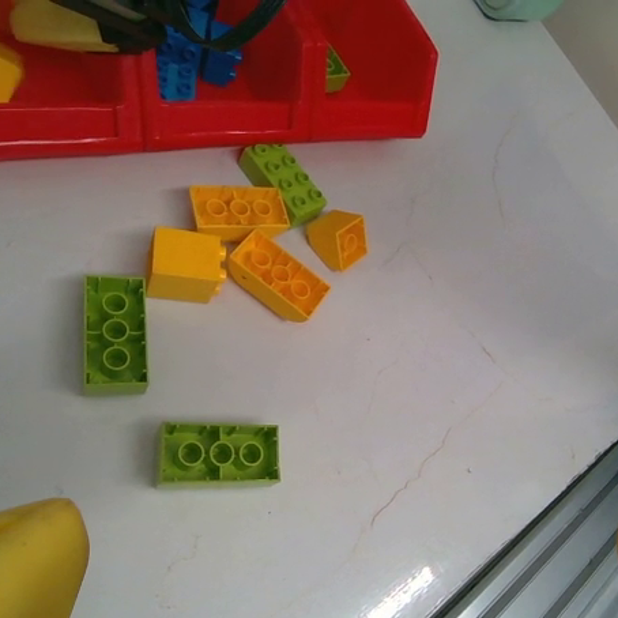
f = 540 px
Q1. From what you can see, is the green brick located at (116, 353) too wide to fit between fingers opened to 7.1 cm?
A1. nope

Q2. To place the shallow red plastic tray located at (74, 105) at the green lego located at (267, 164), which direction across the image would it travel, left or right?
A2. right

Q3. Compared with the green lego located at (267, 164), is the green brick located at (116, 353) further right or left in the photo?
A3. left

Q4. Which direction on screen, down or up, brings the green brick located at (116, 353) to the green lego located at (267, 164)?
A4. up

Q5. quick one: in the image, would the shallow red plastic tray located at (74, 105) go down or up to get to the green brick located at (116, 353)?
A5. down

